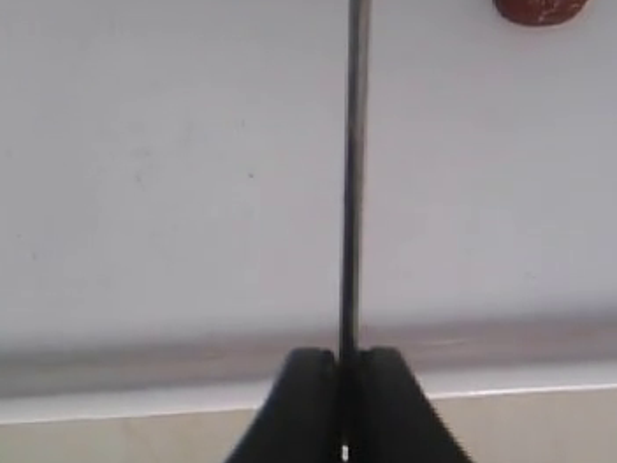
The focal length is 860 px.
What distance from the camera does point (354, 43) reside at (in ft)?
0.827

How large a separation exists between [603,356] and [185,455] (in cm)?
11.0

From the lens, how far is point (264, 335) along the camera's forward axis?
9.33 inches

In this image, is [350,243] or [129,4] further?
[129,4]

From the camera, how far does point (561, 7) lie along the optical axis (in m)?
0.231

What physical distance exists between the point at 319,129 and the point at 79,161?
0.074 meters

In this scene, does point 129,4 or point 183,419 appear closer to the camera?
point 183,419

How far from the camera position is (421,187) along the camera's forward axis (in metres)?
0.238

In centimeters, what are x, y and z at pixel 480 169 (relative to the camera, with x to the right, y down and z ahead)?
(4.7, -1.7, 23.5)

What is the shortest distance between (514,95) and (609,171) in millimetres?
33

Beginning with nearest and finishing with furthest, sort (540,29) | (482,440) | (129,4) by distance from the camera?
1. (482,440)
2. (540,29)
3. (129,4)

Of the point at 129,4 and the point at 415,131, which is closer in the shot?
the point at 415,131

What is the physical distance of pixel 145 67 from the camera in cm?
26.9

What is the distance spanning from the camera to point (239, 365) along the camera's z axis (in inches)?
9.21

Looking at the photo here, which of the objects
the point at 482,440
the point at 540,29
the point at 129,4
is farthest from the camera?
the point at 129,4

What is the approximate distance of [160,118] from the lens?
262 millimetres

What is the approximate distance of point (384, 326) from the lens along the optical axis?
230mm

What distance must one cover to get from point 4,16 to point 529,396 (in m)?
0.203

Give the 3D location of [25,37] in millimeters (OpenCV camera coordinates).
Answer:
(-92, -63, 282)

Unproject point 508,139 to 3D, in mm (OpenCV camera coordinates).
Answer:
(55, -25, 235)

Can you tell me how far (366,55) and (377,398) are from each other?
0.166 meters

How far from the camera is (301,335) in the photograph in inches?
9.24

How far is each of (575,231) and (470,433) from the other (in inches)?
2.30
